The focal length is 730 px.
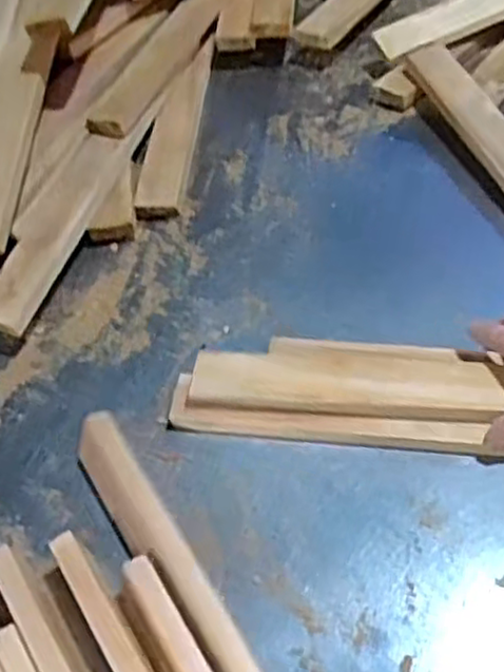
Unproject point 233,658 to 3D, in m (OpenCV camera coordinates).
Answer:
(-0.013, 0.237, 0.521)

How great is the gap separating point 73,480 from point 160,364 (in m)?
0.14

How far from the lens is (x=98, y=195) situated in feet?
2.89

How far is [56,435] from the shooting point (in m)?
0.71

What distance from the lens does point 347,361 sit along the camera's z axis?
67.2cm

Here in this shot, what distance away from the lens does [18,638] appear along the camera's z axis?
54.0 cm

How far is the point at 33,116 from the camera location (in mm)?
903

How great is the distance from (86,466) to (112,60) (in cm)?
57.4

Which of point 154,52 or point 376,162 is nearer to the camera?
point 376,162

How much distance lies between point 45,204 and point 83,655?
19.59 inches

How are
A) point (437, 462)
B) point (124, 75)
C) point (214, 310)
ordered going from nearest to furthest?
1. point (437, 462)
2. point (214, 310)
3. point (124, 75)

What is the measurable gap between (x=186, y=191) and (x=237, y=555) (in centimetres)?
47.3

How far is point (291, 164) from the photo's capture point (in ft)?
3.03

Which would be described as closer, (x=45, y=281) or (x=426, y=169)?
(x=45, y=281)

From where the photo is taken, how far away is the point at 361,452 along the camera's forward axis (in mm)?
654

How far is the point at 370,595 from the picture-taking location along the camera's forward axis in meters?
0.57

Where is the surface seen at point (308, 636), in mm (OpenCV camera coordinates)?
(44, 236, 552)

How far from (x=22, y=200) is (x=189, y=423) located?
0.34 meters

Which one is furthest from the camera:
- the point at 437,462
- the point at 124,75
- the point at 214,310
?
the point at 124,75

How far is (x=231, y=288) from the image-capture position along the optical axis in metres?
0.81

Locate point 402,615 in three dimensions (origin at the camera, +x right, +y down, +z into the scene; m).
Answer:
(0.119, 0.222, 0.552)

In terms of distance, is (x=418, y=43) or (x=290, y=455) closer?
(x=290, y=455)

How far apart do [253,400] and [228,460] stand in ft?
0.20
